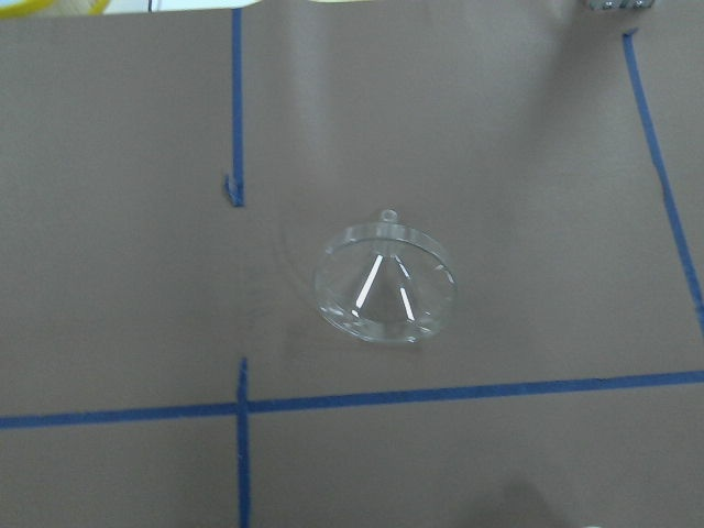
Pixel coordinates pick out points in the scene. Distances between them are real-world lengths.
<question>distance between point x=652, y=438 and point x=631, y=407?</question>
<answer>They're about 0.028 metres apart.</answer>
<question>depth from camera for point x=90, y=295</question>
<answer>Maybe 0.449 metres.</answer>
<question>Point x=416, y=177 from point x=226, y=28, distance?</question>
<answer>Around 0.254 metres.</answer>
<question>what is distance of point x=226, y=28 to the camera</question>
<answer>It's about 0.525 metres away.</answer>
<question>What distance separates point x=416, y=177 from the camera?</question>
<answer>Its depth is about 0.478 metres.</answer>
